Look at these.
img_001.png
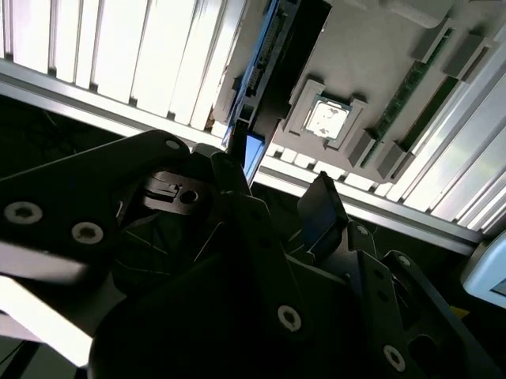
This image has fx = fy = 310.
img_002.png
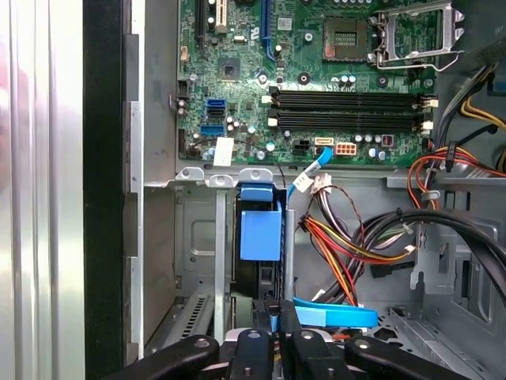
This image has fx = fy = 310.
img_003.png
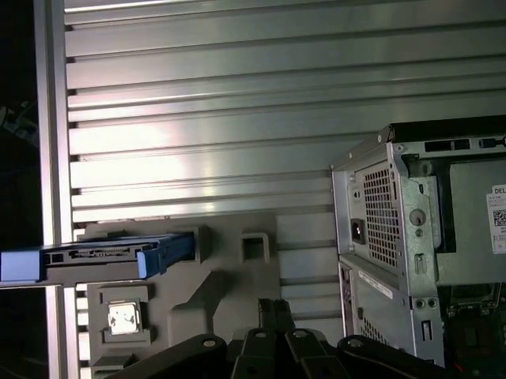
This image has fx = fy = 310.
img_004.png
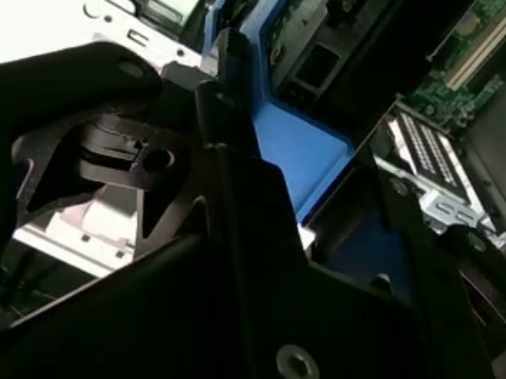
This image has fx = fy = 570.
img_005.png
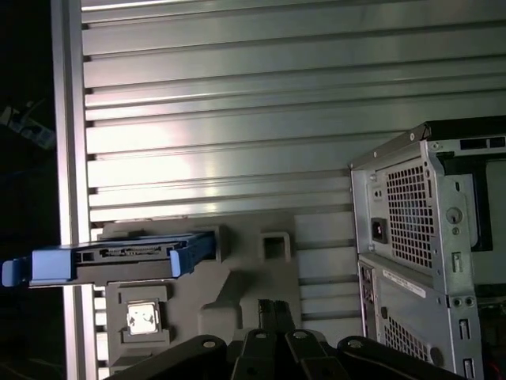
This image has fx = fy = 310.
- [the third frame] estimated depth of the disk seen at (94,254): 20.5 centimetres
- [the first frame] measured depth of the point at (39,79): 30.3 centimetres
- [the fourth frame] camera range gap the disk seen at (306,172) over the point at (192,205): 4.2 centimetres
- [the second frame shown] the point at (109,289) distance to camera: 15.1 centimetres
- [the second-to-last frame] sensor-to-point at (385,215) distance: 11.5 centimetres
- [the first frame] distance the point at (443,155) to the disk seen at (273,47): 28.1 centimetres
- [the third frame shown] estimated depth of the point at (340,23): 36.3 centimetres
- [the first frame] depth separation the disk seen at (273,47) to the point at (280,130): 17.2 centimetres
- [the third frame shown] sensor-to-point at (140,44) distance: 36.9 centimetres
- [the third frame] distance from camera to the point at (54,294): 35.9 centimetres
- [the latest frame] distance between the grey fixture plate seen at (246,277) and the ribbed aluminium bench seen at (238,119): 18.0 centimetres
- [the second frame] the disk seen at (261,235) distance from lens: 16.4 centimetres
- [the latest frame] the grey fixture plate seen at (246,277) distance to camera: 34.8 centimetres
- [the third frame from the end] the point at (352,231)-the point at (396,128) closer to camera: the point at (396,128)
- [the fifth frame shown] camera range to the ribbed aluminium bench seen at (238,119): 36.2 centimetres
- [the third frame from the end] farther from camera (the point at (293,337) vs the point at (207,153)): the point at (207,153)
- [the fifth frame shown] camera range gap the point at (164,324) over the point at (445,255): 16.8 centimetres
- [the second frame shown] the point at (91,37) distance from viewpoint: 14.4 centimetres
